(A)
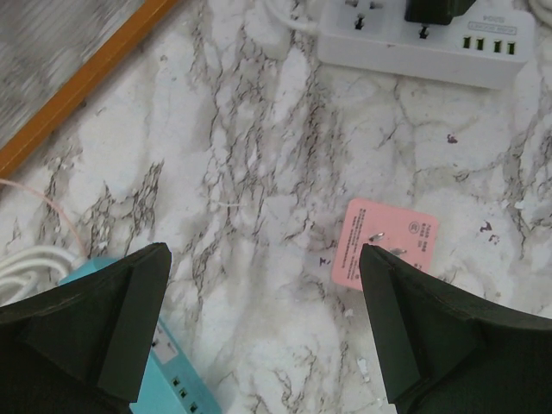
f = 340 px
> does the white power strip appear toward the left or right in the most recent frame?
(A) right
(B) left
A
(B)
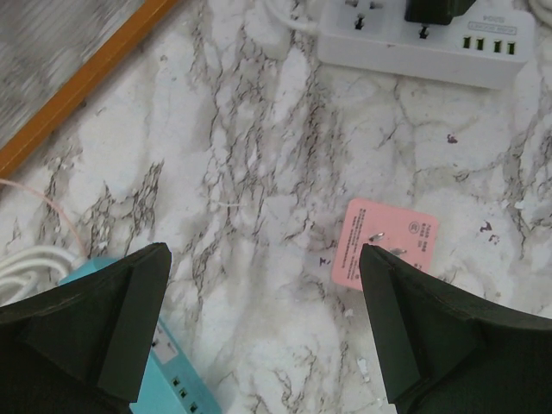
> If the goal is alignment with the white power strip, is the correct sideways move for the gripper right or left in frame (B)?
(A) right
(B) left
A
